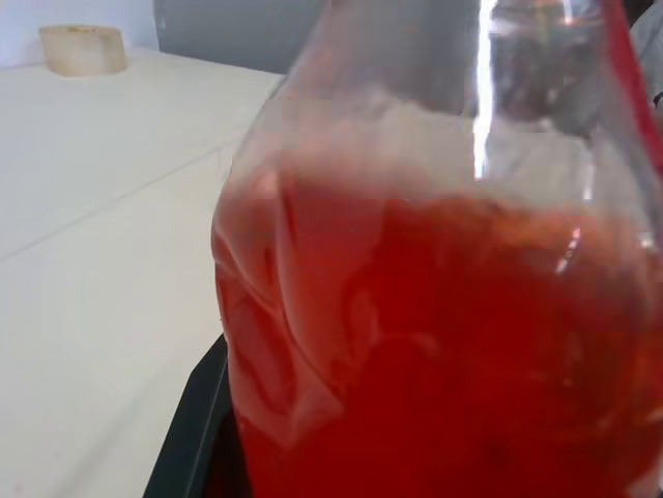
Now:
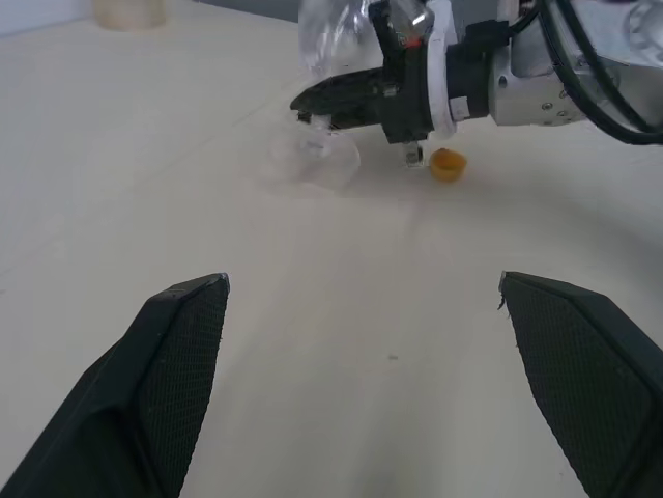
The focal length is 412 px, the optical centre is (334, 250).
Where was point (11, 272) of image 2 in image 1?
out of view
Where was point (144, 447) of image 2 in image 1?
on the gripper
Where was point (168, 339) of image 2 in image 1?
on the gripper
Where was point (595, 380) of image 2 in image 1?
on the gripper
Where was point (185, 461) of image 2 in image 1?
on the gripper
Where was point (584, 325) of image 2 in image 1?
on the gripper
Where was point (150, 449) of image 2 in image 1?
on the gripper
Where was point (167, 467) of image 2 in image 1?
on the gripper
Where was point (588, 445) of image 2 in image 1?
on the gripper
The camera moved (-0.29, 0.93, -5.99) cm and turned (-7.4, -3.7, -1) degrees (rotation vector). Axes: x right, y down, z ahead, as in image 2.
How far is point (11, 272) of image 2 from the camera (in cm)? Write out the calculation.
Same point in image 1: out of view, so can't triangulate
Estimated depth: about 26.2 cm
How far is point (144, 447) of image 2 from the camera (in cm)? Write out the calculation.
Same point in image 1: it moves with the camera, so can't triangulate
Estimated depth: about 6.1 cm
